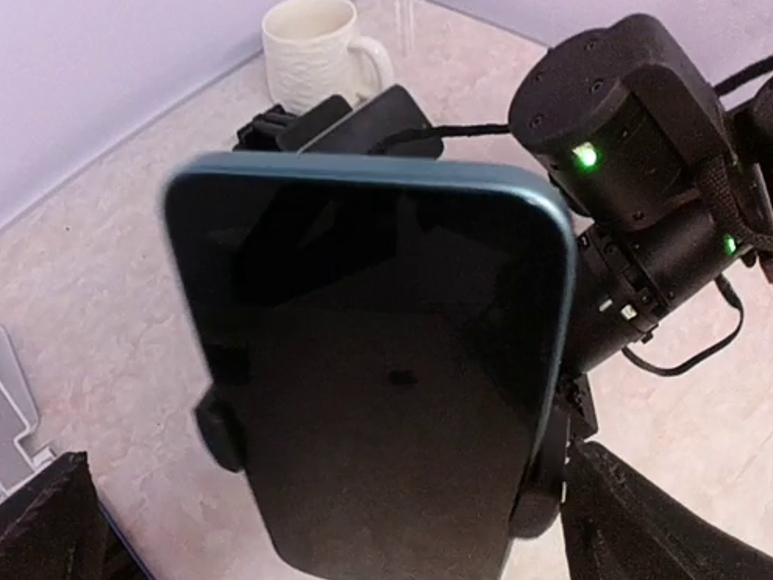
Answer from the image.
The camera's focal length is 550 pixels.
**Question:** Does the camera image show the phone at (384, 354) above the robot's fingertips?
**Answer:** Yes

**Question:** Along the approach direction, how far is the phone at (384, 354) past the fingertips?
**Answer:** 1.1 cm

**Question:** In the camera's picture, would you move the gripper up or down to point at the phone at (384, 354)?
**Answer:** Up

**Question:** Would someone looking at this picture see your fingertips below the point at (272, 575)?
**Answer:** No

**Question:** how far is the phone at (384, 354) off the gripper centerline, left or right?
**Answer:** 0.9 cm right

